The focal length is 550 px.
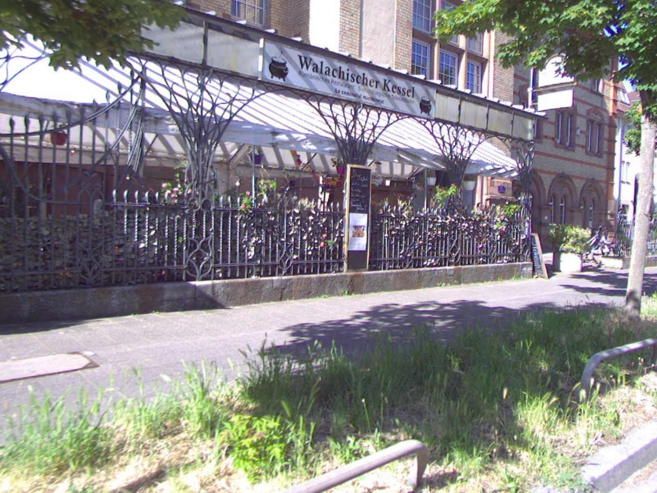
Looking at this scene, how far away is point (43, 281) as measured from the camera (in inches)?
233

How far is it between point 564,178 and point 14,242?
2659cm

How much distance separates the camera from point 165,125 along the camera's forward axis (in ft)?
22.5

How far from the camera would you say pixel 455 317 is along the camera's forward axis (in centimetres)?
716

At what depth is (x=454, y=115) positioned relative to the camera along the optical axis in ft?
35.7

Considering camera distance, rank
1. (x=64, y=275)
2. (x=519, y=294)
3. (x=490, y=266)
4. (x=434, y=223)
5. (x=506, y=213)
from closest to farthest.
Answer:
(x=64, y=275), (x=519, y=294), (x=434, y=223), (x=490, y=266), (x=506, y=213)

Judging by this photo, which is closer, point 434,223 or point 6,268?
point 6,268

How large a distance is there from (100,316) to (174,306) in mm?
1041

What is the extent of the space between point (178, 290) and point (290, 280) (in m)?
1.80

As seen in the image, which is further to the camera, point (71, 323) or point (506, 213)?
point (506, 213)

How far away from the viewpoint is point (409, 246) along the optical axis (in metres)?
10.1

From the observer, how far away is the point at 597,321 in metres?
6.22

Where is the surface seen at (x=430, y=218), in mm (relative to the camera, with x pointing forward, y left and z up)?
(10655, -1949, 512)

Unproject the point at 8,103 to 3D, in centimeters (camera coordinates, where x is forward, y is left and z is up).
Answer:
(566, 339, 146)

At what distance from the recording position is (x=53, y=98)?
593 centimetres

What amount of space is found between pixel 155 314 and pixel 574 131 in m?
26.6

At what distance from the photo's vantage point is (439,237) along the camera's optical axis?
10.9m

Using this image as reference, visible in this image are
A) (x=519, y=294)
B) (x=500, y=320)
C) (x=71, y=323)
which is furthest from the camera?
(x=519, y=294)

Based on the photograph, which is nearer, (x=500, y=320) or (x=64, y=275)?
(x=64, y=275)

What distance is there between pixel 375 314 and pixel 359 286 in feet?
6.94

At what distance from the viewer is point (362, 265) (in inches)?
359

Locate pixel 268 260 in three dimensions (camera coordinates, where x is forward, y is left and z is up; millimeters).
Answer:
(7928, 862, -185)

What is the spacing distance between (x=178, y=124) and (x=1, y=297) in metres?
2.86
